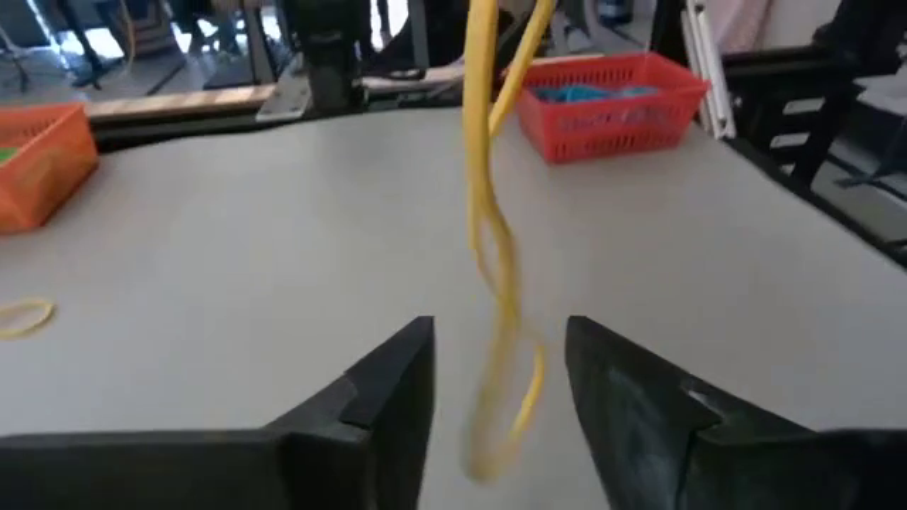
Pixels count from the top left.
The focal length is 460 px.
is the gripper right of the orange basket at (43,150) Yes
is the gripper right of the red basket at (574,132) No
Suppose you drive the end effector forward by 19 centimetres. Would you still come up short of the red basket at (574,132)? Yes
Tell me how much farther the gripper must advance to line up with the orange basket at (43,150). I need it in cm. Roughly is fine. 28 centimetres
